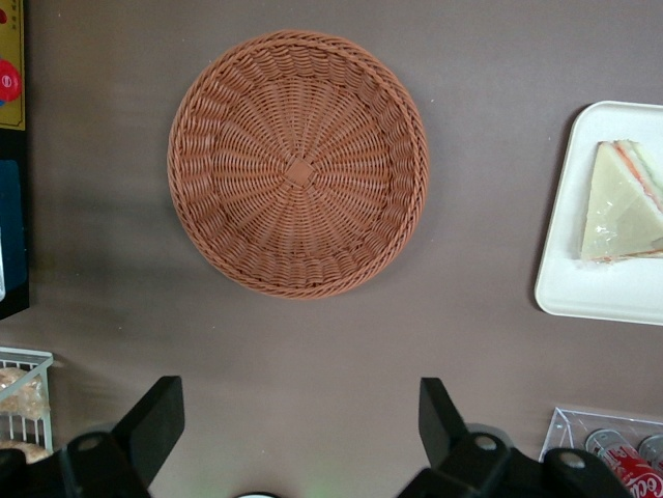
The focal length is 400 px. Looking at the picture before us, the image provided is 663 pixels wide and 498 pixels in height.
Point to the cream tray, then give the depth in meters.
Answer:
(580,289), 0.525 meters

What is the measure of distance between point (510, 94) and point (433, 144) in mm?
104

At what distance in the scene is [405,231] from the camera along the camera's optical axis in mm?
458

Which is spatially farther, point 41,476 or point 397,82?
point 397,82

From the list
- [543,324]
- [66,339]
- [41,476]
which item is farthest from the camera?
[66,339]

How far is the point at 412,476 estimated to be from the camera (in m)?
0.61

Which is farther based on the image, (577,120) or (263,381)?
(263,381)

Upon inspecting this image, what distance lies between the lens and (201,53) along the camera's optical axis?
473 mm

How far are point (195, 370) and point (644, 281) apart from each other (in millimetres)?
624

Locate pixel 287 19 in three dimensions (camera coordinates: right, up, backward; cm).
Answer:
(-5.4, 27.0, -46.0)

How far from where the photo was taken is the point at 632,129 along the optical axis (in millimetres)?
474

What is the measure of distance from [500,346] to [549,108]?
1.017 feet

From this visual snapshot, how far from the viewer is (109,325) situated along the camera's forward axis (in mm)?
569

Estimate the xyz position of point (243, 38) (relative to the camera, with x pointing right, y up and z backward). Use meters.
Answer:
(-0.106, 0.252, -0.467)

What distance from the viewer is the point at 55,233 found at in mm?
537

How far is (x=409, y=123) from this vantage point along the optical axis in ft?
1.40

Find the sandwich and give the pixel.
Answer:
[618,202]

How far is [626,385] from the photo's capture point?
0.56 metres

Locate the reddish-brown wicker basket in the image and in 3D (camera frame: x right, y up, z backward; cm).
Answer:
(297, 164), at (-4.4, 10.9, -48.6)

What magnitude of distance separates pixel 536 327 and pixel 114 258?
58.0cm
